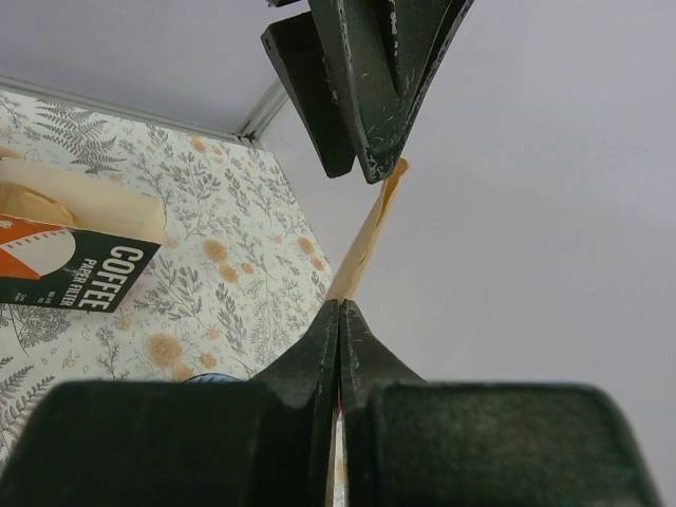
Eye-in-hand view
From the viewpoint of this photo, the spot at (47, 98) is 55 cm away.
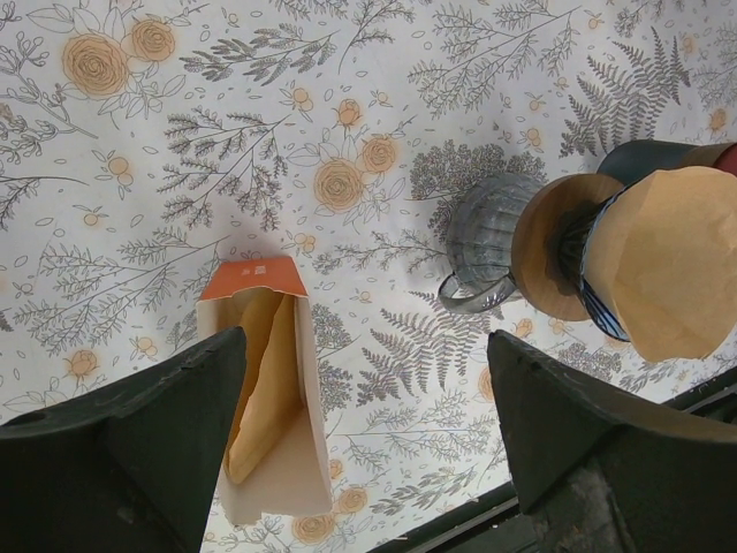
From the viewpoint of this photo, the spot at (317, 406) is 25 cm away.
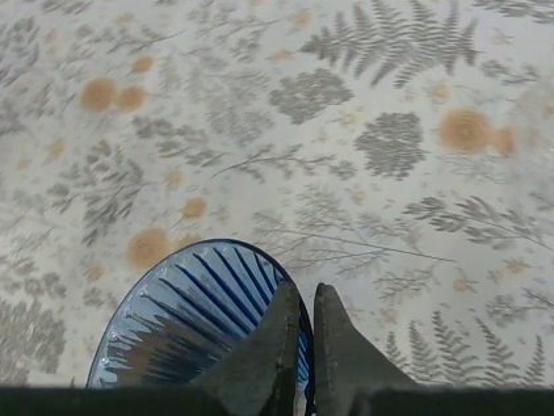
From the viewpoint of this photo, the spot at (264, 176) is 45 cm away.
